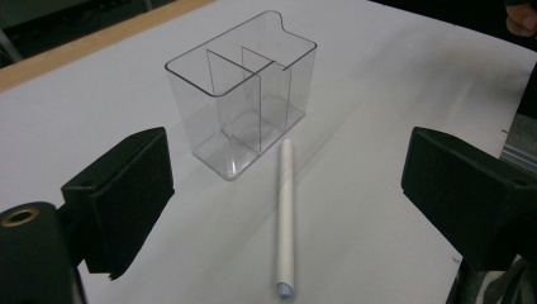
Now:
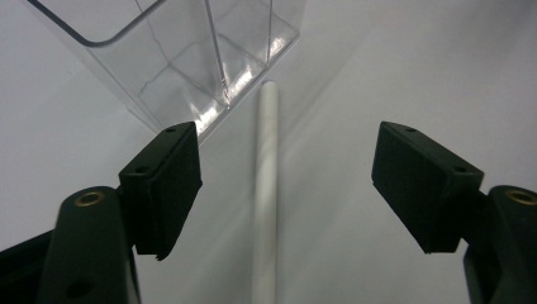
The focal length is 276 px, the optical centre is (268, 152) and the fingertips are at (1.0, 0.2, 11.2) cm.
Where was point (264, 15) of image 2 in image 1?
[283, 104]
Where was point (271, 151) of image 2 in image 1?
[289, 178]
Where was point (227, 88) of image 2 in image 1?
[260, 142]
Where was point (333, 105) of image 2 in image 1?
[330, 155]
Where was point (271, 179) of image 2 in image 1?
[290, 195]
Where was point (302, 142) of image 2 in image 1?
[310, 176]
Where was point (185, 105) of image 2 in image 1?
[230, 154]
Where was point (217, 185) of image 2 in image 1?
[251, 202]
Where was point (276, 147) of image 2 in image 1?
[292, 177]
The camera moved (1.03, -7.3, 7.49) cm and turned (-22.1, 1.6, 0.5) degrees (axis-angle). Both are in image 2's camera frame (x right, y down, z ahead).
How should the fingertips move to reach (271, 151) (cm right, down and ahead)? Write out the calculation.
In image 1: (289, 178)
Lens distortion: small
Without the rotation = (289, 178) rotated by (22.1, -1.6, -0.5) degrees = (282, 69)
Shift in y = 69 - 151 = -82 px
Pixels from centre = 69 - 152 = -83 px
Depth = (focal length * move down - pixels from centre * move ahead) / shift = (276 * (-7.3) - (-83) * 7.49) / (-82) = (-2014.8 - (-621.67)) / (-82) = -1393.13 / (-82) = 17.0 cm
Right of the camera = (x - centre x) * depth / focal length = (271 - 268) * 17.0 / 276 = 0.2 cm
Down from the camera = (y - centre y) * depth / focal length = (151 - 152) * 17.0 / 276 = -0.1 cm
From the fingertips = (right, down, depth) - fingertips = (0.2, -0.1, 17.0) - (1.0, 0.2, 11.2) = (-0.8, -0.3, 5.8) cm
Would closing now pinch that exact spot? no
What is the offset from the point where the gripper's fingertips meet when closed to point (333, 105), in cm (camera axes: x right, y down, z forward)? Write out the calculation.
In image 1: (330, 155)
Lens distortion: small
Without the rotation = (330, 155) rotated by (22.1, -1.6, -0.5) degrees = (326, 43)
Shift in y = 43 - 105 = -62 px
Pixels from centre = 43 - 152 = -109 px
Depth = (focal length * move down - pixels from centre * move ahead) / shift = (276 * (-7.3) - (-109) * 7.49) / (-62) = (-2014.8 - (-816.41)) / (-62) = -1198.39 / (-62) = 19.3 cm
Right of the camera = (x - centre x) * depth / focal length = (333 - 268) * 19.3 / 276 = 4.5 cm
Down from the camera = (y - centre y) * depth / focal length = (105 - 152) * 19.3 / 276 = -3.3 cm
From the fingertips = (right, down, depth) - fingertips = (4.5, -3.3, 19.3) - (1.0, 0.2, 11.2) = (3.5, -3.5, 8.1) cm
Would closing now pinch that exact spot? no
